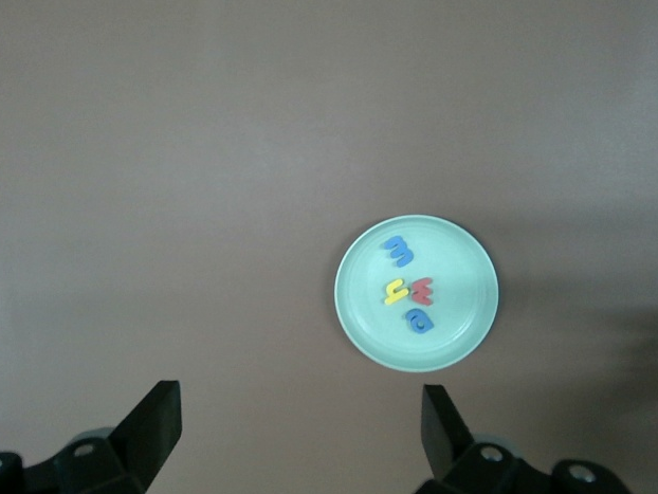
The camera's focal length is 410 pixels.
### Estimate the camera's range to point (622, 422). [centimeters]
It's about 51.2 centimeters away.

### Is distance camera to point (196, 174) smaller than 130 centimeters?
Yes

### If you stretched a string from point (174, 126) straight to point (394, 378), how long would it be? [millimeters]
Just about 455 millimeters.

